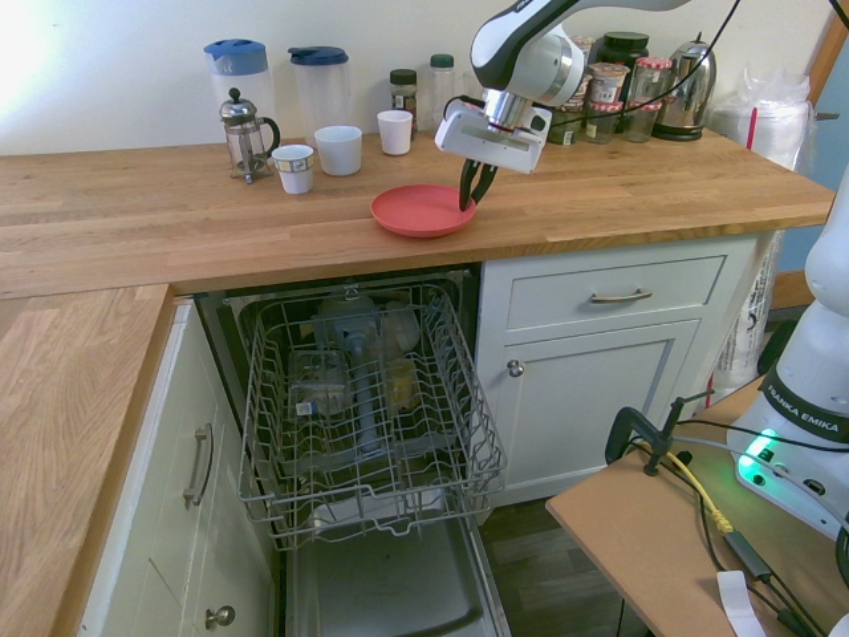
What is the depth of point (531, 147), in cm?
94.5
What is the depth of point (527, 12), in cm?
67.8
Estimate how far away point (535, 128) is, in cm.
90.9
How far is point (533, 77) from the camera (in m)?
0.751
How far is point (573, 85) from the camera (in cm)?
77.8
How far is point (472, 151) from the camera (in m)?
0.916
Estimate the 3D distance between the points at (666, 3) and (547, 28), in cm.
14.1
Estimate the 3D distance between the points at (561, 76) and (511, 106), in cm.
11.6
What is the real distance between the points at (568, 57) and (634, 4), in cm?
14.2
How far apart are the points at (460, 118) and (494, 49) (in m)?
0.163
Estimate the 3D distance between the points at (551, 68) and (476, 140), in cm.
18.7
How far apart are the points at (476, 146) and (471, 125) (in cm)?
3.8
